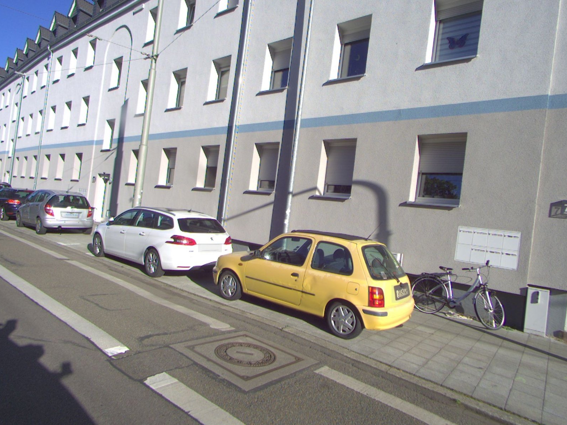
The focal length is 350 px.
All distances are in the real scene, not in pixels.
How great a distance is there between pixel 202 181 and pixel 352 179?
6.03 m

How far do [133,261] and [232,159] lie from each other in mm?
4809

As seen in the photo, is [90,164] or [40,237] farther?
[90,164]

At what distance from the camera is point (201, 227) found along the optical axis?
7.72m

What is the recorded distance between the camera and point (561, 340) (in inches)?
241

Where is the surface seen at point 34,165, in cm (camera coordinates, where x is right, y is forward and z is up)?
(-1779, 2495, 321)

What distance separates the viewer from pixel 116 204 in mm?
16347

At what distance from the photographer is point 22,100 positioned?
28399mm

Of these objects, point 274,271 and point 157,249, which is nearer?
point 274,271

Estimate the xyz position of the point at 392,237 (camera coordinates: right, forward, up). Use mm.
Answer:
(2520, 8079, -557)

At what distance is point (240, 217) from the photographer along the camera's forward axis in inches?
440

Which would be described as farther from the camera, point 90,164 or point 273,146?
point 90,164

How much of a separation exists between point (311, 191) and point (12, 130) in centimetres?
3238

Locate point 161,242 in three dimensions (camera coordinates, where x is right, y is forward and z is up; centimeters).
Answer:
(-263, 746, -61)

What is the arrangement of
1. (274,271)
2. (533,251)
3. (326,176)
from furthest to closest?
(326,176) → (533,251) → (274,271)

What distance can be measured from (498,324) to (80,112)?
2199cm

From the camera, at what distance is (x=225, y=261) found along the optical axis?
21.2 feet

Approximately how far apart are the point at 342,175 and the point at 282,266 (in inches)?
177

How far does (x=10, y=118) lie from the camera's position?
102 feet

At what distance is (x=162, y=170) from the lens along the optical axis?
1441 centimetres

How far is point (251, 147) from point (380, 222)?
4.91 m

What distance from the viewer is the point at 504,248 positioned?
22.0ft

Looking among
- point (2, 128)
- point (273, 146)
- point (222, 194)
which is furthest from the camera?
point (2, 128)
